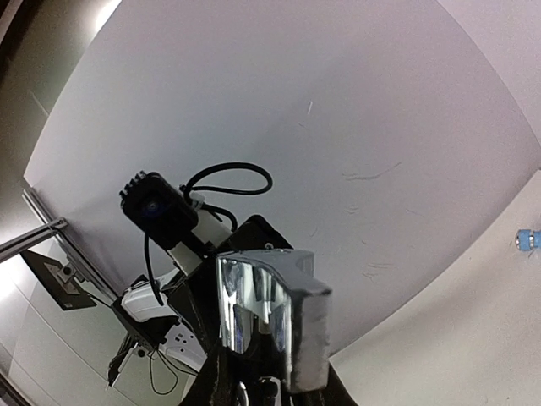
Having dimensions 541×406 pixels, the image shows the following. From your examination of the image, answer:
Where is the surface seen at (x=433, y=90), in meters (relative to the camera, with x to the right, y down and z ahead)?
(0.336, -0.224, 0.484)

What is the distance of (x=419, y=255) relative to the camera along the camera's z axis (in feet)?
1.862

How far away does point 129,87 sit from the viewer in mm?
570

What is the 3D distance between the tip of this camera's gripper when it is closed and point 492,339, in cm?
45.0

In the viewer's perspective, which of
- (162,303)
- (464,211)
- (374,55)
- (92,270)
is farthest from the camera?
(92,270)

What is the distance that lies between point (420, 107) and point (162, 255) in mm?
656

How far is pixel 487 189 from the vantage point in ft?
1.666

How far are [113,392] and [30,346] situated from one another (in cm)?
78.0

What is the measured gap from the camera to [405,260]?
576 mm

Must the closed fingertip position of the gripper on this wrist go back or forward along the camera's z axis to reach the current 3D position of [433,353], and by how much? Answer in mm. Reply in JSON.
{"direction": "forward", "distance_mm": 312}

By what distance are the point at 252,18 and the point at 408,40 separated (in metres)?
0.315

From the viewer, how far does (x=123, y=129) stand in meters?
0.597

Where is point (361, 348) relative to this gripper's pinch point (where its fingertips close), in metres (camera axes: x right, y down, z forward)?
(0.216, 0.274, 0.483)

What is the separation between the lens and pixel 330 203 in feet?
1.876

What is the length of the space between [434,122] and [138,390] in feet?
6.272

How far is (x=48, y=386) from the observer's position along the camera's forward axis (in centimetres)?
162.3

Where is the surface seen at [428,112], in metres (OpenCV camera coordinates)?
(0.326, -0.181, 0.496)

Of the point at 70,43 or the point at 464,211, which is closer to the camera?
the point at 464,211

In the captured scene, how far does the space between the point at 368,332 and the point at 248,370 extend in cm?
64.0

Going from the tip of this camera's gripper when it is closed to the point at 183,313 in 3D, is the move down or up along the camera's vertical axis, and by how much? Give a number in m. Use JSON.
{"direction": "down", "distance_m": 0.021}

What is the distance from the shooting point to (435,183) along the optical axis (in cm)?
52.8

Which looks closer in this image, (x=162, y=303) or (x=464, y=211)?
(x=162, y=303)

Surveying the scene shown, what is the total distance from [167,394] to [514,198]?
70.44 inches

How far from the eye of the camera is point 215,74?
0.540 m

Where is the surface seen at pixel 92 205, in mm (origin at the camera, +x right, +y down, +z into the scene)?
(-441, 4, 661)

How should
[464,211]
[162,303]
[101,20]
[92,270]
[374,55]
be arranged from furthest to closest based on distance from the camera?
[101,20] → [92,270] → [464,211] → [374,55] → [162,303]

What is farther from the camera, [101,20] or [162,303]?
[101,20]
